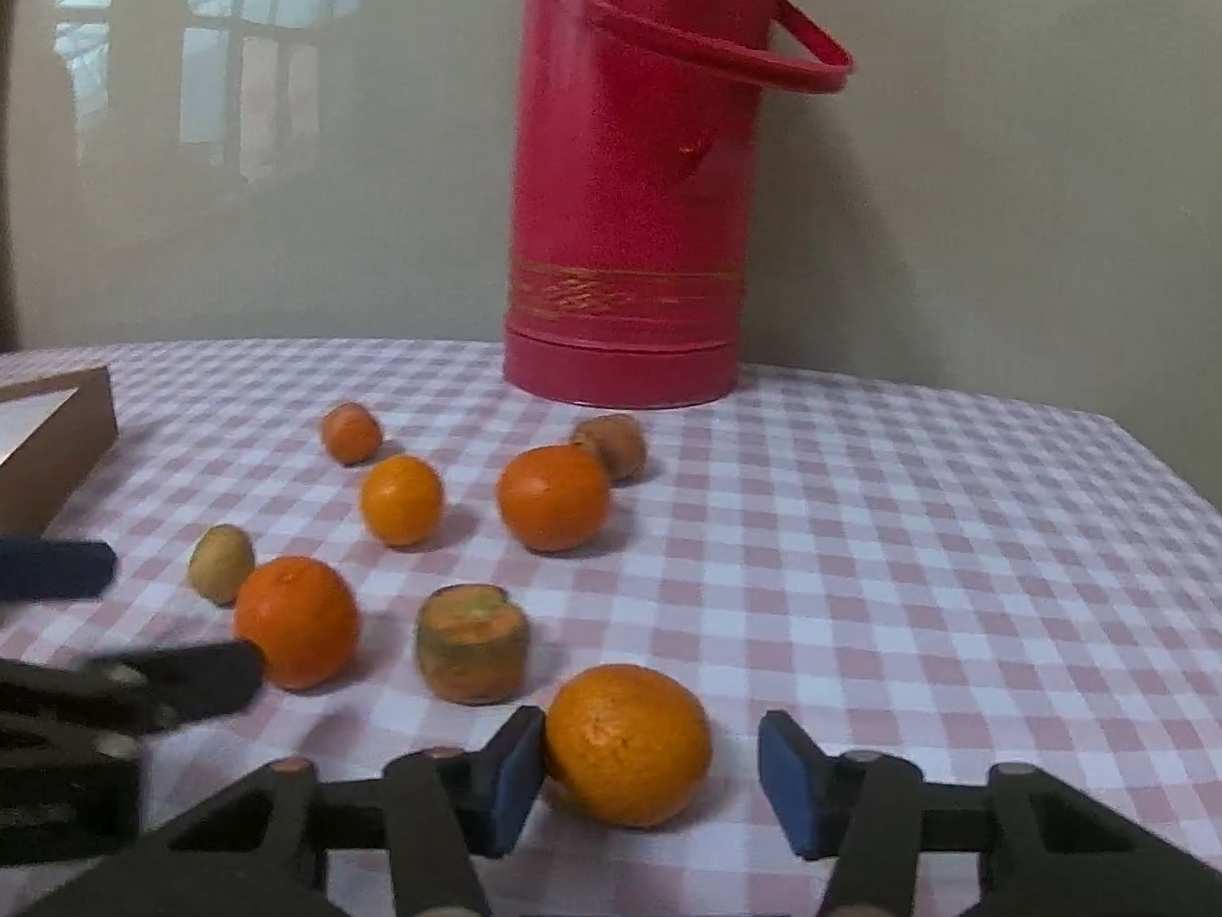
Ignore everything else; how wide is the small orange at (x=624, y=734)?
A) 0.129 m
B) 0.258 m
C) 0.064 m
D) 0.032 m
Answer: D
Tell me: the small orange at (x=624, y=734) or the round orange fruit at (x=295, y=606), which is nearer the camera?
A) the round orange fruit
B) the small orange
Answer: B
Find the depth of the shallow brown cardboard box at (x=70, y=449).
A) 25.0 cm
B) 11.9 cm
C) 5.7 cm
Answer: A
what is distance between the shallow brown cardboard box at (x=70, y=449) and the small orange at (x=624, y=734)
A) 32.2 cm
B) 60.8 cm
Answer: A
